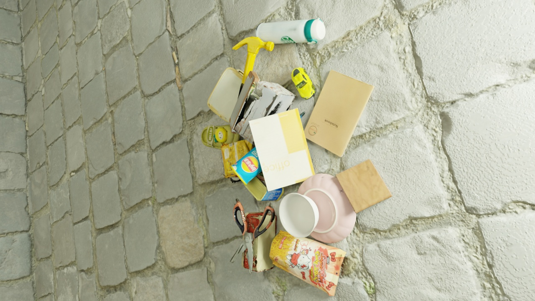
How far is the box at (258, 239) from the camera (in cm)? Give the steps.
Endpoints: (266, 207), (261, 271)
Physical size ≈ 19.4 cm
Size in the image = √((266 - 261)² + (271 - 207)²) = 64 px
Focal length ≈ 380 px
Depth = focal length · physical size / size in the image = 380 · 19.4 / 64 = 115.2 cm
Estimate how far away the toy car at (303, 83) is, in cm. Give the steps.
Endpoints: (295, 68), (310, 98)
Physical size ≈ 9.9 cm
Size in the image = √((310 - 295)² + (98 - 68)²) = 34 px
Depth = focal length · physical size / size in the image = 380 · 9.9 / 34 = 110.6 cm
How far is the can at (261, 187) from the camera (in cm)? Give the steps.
Endpoints: (249, 181), (278, 199)
Physical size ≈ 10.5 cm
Size in the image = √((278 - 249)² + (199 - 181)²) = 34 px
Depth = focal length · physical size / size in the image = 380 · 10.5 / 34 = 117.4 cm
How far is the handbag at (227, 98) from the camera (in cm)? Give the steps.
Endpoints: (234, 68), (217, 115)
Physical size ≈ 16.8 cm
Size in the image = √((234 - 217)² + (115 - 68)²) = 50 px
Depth = focal length · physical size / size in the image = 380 · 16.8 / 50 = 127.7 cm
